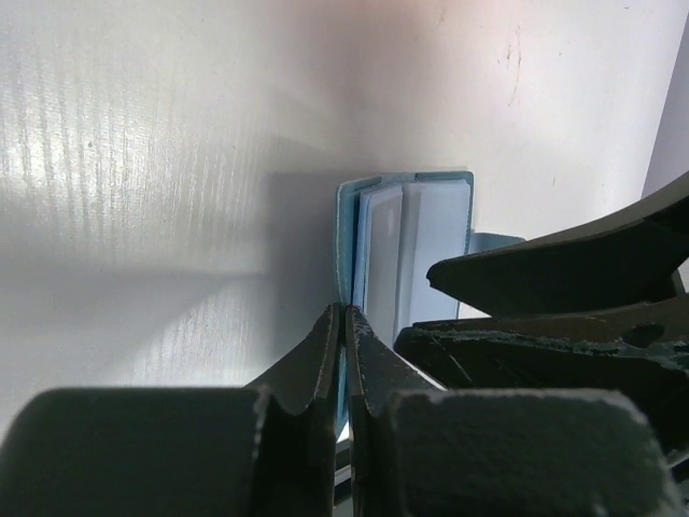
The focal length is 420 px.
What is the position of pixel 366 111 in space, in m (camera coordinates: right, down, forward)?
(0.014, -0.070, 0.190)

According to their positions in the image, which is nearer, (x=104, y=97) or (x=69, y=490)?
(x=69, y=490)

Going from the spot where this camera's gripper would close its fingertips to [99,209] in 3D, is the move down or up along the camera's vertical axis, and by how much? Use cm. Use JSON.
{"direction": "up", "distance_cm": 3.4}

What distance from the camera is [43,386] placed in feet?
0.411

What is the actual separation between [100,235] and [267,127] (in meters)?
0.068

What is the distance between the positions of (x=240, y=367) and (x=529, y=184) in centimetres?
26.6

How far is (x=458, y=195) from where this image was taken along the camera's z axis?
0.806 feet

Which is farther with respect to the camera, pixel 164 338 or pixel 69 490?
pixel 164 338

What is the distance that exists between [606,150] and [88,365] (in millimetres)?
514

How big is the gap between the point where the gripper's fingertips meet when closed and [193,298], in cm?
4.9

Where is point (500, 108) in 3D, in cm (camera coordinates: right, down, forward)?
(10.7, -10.3, 27.0)

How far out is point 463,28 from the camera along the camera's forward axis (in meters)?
0.225

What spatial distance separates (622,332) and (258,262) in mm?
124

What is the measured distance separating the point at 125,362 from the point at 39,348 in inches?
1.00

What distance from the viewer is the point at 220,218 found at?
0.152m

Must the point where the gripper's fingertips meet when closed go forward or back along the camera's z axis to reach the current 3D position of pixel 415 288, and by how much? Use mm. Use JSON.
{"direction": "forward", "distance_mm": 74}

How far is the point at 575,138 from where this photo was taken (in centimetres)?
37.6

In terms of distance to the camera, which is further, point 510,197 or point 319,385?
point 510,197

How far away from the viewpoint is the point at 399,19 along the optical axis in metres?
0.191

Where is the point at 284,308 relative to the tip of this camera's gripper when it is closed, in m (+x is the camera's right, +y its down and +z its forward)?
(-0.020, 0.000, 0.033)

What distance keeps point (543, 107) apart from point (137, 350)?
32.0 centimetres

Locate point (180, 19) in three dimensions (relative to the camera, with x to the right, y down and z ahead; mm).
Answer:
(-47, -75, 128)

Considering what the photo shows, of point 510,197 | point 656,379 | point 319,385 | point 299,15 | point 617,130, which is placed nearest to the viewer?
point 319,385

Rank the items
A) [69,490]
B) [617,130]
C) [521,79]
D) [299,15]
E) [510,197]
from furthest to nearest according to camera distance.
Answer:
1. [617,130]
2. [510,197]
3. [521,79]
4. [299,15]
5. [69,490]

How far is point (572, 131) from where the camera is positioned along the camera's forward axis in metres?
0.367

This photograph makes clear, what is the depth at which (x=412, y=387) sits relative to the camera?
0.079 metres

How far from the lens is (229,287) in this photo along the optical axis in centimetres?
16.1
